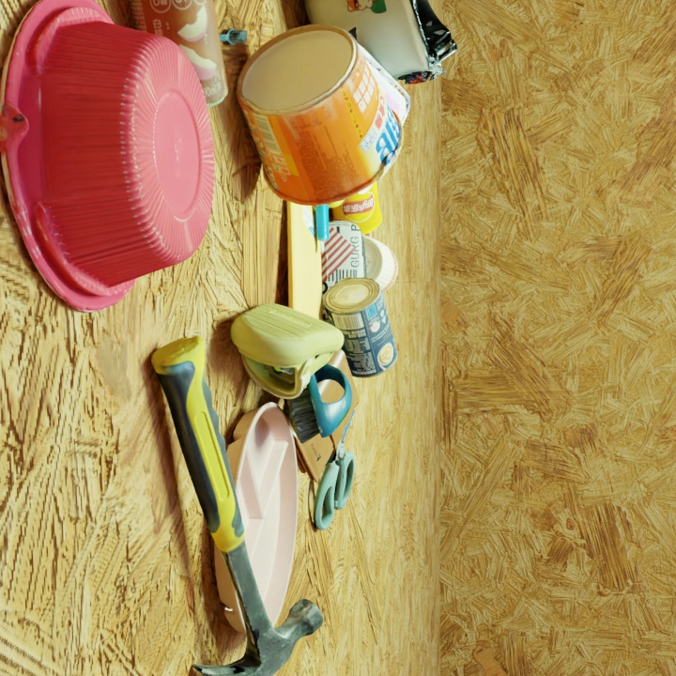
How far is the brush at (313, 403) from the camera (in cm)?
91.8
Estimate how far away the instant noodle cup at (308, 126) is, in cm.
83.5
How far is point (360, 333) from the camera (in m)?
1.065
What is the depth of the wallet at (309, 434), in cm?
103.1
